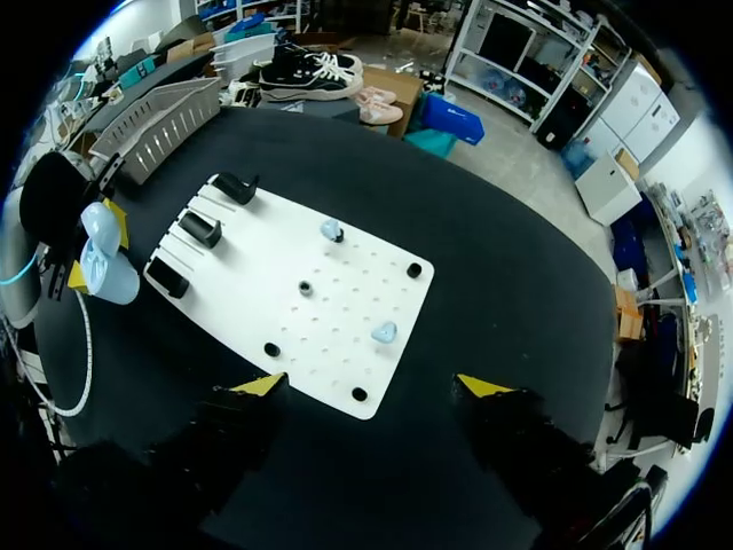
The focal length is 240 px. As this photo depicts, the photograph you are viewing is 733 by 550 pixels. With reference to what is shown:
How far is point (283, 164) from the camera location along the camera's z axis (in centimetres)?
26.9

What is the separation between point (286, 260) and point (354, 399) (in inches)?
5.47

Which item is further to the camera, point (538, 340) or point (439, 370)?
point (538, 340)

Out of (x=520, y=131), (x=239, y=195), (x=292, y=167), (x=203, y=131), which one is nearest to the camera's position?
(x=239, y=195)

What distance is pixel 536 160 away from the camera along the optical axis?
1663 mm

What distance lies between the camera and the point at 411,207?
26.7cm

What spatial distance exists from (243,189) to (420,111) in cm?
118.5

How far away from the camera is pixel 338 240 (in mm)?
226

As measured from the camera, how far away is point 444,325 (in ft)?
0.736

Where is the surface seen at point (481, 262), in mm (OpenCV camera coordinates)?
(126, -28, 255)

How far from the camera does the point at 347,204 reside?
0.256 meters

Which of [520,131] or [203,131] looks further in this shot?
[520,131]

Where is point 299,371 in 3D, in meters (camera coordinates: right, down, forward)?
(-0.060, 0.070, 0.187)

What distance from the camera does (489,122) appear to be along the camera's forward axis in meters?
1.757

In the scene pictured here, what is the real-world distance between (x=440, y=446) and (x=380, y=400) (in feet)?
0.254

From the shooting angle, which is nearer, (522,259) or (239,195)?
(239,195)

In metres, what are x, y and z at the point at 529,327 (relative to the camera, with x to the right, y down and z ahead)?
(0.186, 0.046, 0.238)

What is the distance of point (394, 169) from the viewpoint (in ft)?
0.940

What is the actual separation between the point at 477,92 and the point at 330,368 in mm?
3246

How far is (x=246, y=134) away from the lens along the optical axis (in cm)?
28.8

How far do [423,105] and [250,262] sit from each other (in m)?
1.256

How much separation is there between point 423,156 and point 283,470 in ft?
1.346

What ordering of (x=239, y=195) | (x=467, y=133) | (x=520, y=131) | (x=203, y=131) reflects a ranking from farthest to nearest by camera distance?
1. (x=520, y=131)
2. (x=467, y=133)
3. (x=203, y=131)
4. (x=239, y=195)
